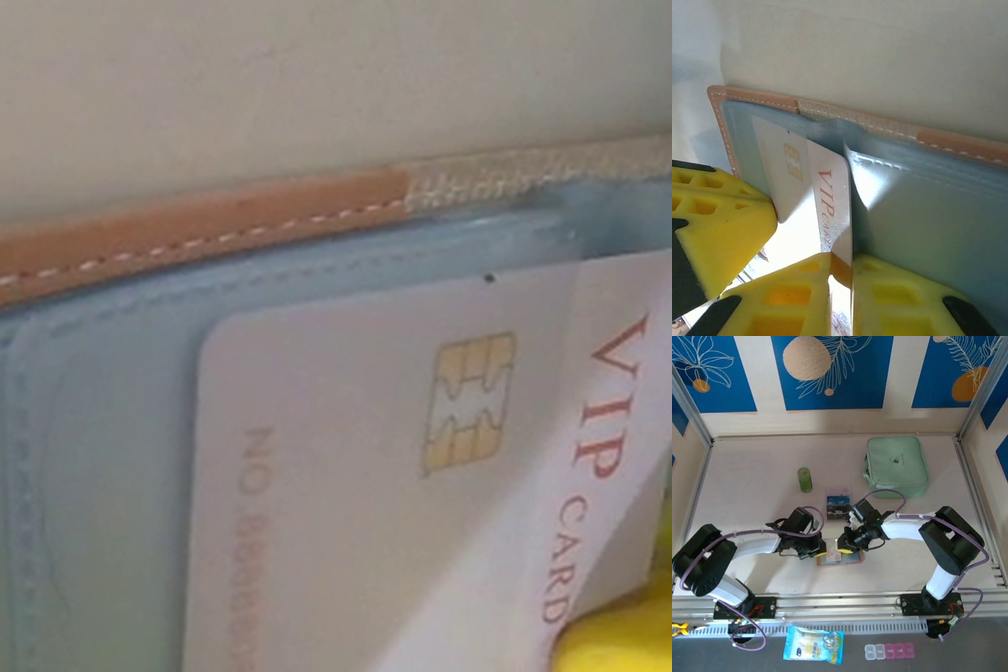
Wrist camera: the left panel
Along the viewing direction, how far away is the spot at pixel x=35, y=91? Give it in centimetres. about 6.6 cm
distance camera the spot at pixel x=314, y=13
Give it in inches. about 3.1 in
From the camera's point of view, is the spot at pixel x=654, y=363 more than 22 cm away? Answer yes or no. no
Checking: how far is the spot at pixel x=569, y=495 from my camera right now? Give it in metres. about 0.109 m
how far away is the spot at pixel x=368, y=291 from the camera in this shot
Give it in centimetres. about 8.5 cm
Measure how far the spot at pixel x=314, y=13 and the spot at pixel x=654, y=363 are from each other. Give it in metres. about 0.052 m
